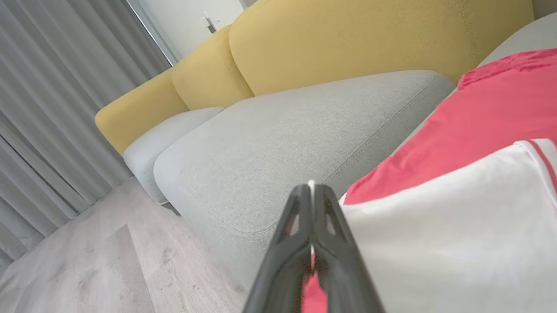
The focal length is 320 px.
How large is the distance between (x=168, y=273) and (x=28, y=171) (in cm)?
240.5

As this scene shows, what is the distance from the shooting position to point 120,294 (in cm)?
127.1

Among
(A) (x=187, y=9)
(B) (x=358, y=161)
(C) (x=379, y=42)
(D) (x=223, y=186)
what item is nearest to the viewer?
(B) (x=358, y=161)

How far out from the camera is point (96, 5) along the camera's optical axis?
302.3cm

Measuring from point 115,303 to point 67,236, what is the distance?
1.612 m

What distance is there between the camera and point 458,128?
32.5 cm

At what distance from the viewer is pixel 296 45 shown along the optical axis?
105.6cm

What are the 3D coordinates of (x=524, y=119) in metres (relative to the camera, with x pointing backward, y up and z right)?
(-0.273, 0.035, 0.232)

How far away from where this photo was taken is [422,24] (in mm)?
655

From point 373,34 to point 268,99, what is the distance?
0.438 m

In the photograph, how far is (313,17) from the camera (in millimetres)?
913

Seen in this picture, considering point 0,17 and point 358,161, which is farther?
point 0,17

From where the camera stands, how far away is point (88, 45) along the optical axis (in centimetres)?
301.2

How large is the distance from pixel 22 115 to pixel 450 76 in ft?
10.903

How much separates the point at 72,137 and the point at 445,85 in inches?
127.23

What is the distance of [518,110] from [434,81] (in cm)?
33.7

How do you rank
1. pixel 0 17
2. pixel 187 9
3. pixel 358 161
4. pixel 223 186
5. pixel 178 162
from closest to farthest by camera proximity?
pixel 358 161 < pixel 223 186 < pixel 178 162 < pixel 187 9 < pixel 0 17

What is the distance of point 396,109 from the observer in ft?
1.838

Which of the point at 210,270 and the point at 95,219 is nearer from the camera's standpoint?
the point at 210,270

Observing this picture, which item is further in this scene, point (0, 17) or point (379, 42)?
point (0, 17)

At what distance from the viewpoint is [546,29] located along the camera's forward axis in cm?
44.1

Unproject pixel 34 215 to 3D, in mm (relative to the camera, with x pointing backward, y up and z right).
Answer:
(-2885, -521, -2128)

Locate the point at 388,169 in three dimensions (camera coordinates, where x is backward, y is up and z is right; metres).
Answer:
(-0.317, -0.013, 0.114)
